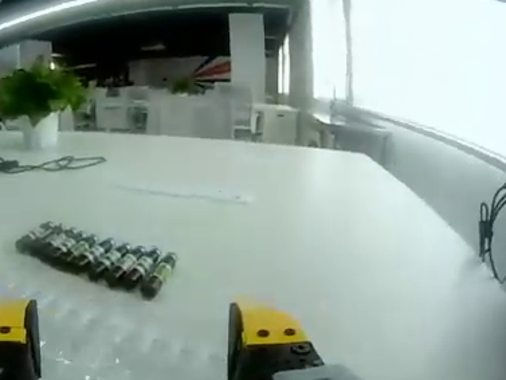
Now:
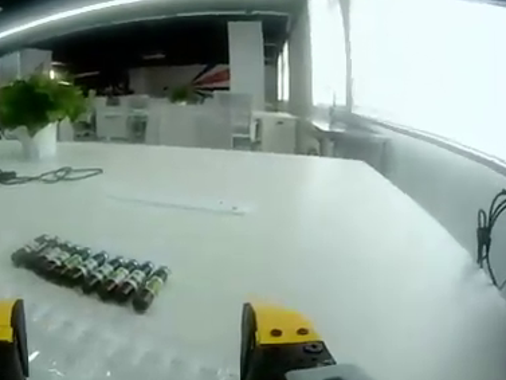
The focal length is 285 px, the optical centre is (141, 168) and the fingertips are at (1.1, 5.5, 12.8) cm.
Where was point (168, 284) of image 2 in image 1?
[176, 271]
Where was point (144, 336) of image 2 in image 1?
[152, 323]
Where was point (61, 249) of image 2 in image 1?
[66, 235]
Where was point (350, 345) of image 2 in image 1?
[350, 341]
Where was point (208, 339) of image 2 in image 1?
[216, 326]
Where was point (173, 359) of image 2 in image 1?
[182, 346]
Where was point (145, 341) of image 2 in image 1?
[153, 328]
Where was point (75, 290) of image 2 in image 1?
[81, 277]
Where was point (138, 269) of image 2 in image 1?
[146, 255]
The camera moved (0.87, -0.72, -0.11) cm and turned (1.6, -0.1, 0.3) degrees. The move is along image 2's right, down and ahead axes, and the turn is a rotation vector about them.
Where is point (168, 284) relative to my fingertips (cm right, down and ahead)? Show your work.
Same point in image 1: (176, 271)
Lens distortion: small
With the camera's turn undone = (176, 271) rotated by (-1.6, 0.1, -0.3) degrees = (177, 280)
Disparity in x = 177 - 168 = 9 px, too small to triangulate
Depth ~ 31.3 cm
Right of the camera ~ 3.1 cm
Down from the camera ~ 13.5 cm
Offset = (right, down, depth) - fingertips = (3.1, 13.5, 31.3) - (1.1, 5.5, 12.8) = (2.0, 8.0, 18.5) cm
Between the fingers? no
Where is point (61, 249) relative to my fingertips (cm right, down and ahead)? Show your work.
Same point in image 1: (66, 235)
Lens distortion: small
With the camera's turn undone = (66, 235) rotated by (-1.6, 0.1, -0.3) degrees = (66, 244)
Disparity in x = 66 - 61 = 5 px, too small to triangulate
Depth ~ 36.2 cm
Right of the camera ~ -10.9 cm
Down from the camera ~ 10.8 cm
Offset = (right, down, depth) - fingertips = (-10.9, 10.8, 36.2) - (1.1, 5.5, 12.8) = (-12.0, 5.3, 23.4) cm
Between the fingers? no
